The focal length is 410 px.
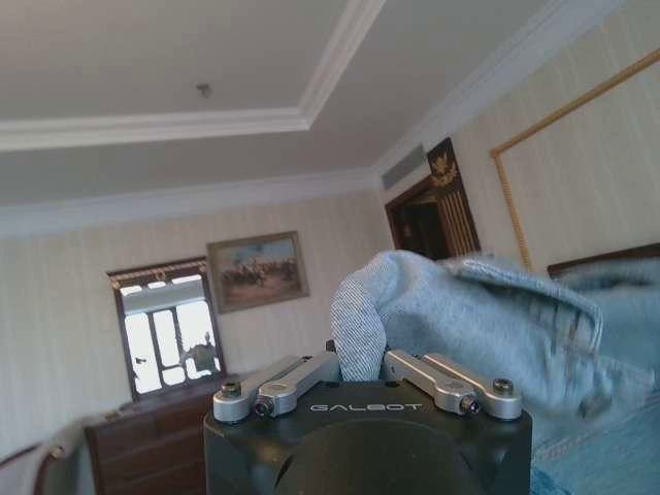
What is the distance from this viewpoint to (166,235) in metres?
3.328

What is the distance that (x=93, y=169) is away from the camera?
2.686m

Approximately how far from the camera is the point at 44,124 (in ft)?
7.436

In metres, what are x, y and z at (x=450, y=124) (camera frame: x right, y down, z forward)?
(0.874, -0.944, 2.981)

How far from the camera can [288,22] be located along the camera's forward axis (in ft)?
6.307

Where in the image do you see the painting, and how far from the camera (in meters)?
(257, 270), 3.525 meters

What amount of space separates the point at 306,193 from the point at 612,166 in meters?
2.463

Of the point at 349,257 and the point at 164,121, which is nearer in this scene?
the point at 164,121

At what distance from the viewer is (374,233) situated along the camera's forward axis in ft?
13.108

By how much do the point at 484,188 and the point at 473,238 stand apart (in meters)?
0.378

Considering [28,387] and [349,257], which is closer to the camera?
[28,387]

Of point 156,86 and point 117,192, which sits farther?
point 117,192

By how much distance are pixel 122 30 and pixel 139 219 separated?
5.943ft

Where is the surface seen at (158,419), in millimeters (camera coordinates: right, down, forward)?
(-1130, 1090, 2641)

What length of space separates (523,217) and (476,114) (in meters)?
0.770

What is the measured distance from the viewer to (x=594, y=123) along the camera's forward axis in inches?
79.14

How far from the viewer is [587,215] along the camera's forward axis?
2.123 meters

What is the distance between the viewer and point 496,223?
8.941ft
